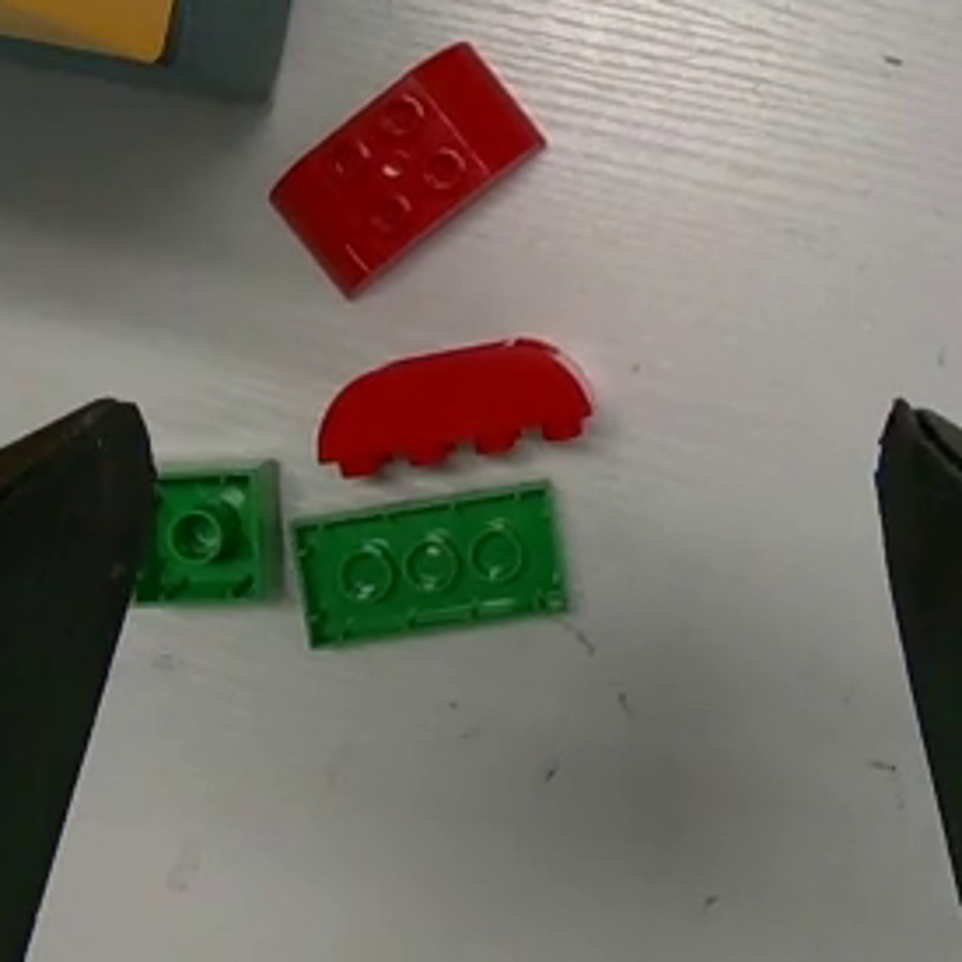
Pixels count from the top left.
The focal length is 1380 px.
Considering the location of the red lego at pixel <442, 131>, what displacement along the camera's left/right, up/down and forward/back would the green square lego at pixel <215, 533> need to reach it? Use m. right 0.06 m, up 0.10 m, back 0.00 m
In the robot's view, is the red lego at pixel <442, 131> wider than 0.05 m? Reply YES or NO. NO
